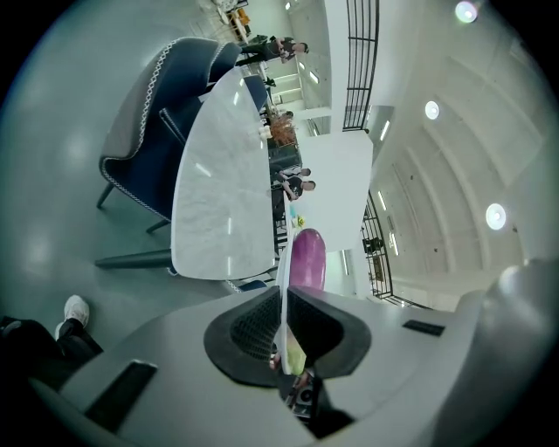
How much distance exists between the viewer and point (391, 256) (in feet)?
19.479

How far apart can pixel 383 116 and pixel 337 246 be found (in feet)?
18.430

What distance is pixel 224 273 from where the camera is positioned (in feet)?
1.072

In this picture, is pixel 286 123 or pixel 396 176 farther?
pixel 396 176

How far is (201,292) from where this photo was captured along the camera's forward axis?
1.179 feet

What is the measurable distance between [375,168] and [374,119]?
104.71 inches

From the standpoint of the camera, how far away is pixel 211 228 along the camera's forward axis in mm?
306

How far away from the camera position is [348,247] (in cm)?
314.6

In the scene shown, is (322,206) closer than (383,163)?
Yes

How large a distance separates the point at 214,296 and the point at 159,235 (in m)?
0.768

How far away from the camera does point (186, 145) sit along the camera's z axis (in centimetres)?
24.0

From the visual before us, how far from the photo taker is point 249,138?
658mm

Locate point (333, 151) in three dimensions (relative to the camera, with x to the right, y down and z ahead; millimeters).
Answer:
(1683, -2315, 3854)

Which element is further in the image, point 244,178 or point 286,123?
point 286,123

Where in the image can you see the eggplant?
(307, 257)

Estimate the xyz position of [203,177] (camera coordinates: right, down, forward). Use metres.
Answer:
(-0.194, -0.111, 0.292)

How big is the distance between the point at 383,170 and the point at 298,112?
5626mm

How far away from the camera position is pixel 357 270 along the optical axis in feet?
13.192
